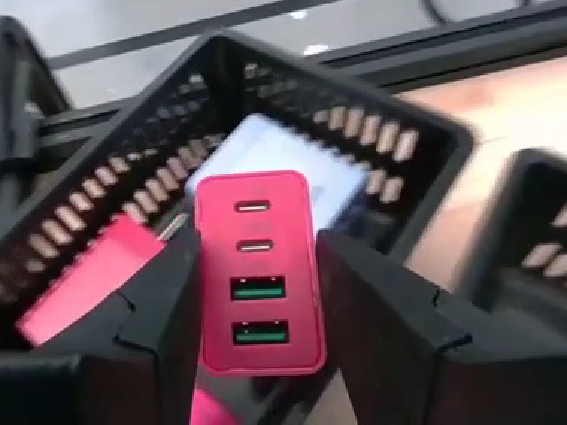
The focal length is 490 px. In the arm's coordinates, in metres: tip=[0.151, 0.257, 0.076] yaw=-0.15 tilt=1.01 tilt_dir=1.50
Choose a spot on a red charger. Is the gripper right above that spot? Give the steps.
Red charger: at (255, 272)
Where the gripper would land: (257, 245)
Gap right in the picture ≈ -0.001 m
Gap up in the picture ≈ -0.009 m
Picture right, in the arm's axes = (cos(yaw), sin(yaw)) = (cos(-0.15), sin(-0.15)) = (0.989, -0.149)
Picture up, in the arm's axes = (-sin(yaw), cos(yaw)) = (0.149, 0.989)
Move = gap right × picture right + gap up × picture up = -0.001 × (0.989, -0.149) + (-0.009) × (0.149, 0.989) = (-0.002, -0.009) m
Goal = tip + move = (0.151, 0.257) + (-0.002, -0.009) = (0.149, 0.248) m
Length of the move = √((-0.002)² + (-0.009)²) = 0.009 m
Lined up (within 0.02 m)? 0.009 < 0.02, so yes
